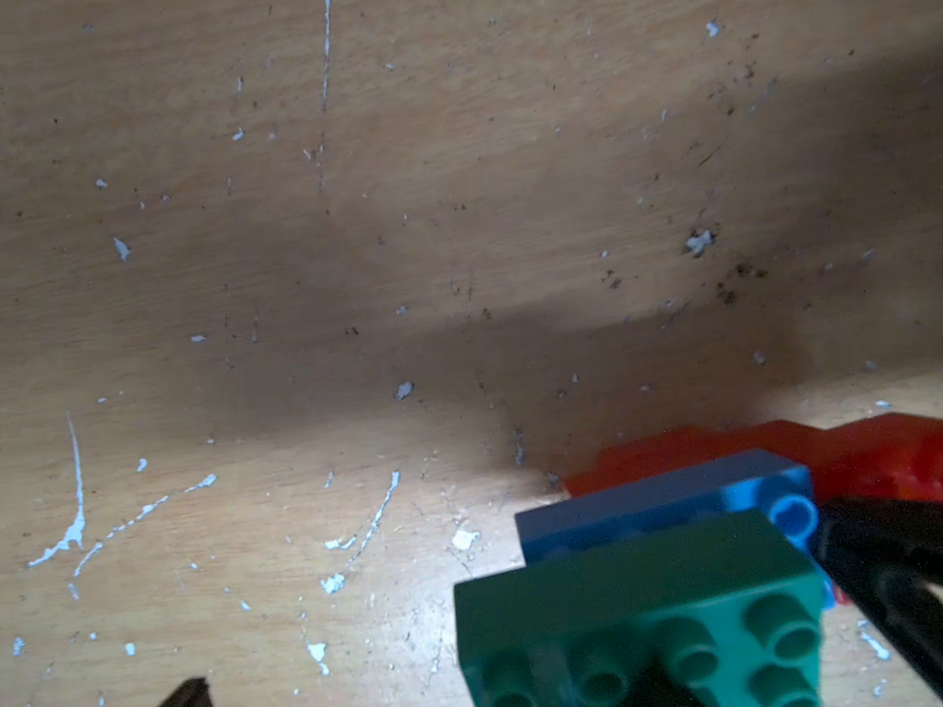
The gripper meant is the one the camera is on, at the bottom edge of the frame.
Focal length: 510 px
How far do I shift left or right to line up with the green brick at x=703, y=595? Roughly is fine. Reply in plain English.
Answer:
It comes to 5 cm right.
what is distance of the green brick at x=703, y=595 to the camera
Roughly is fine. Reply in plain English.
Answer:
8 cm or so.
